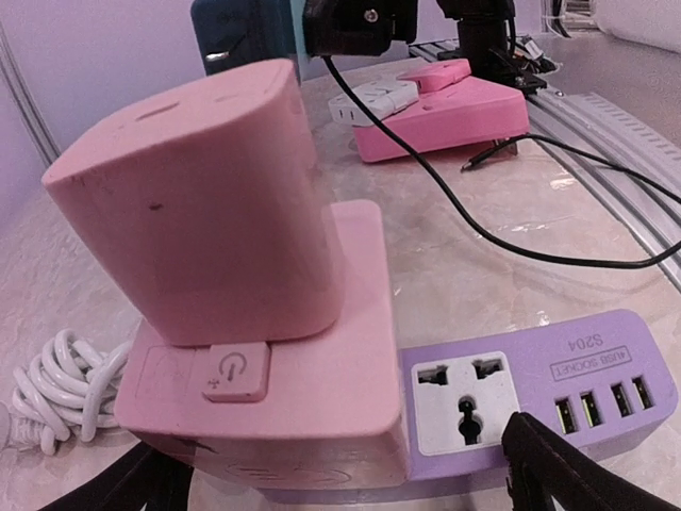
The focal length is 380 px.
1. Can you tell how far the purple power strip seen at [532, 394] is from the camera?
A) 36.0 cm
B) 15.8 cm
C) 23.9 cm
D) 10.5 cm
D
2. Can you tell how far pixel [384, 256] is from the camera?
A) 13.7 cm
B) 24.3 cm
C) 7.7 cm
C
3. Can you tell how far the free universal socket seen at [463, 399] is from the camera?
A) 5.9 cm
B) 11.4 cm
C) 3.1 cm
B
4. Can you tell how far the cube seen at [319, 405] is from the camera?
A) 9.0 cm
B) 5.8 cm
B
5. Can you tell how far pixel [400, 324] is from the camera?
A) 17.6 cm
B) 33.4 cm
A
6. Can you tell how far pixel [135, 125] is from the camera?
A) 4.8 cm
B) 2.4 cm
A
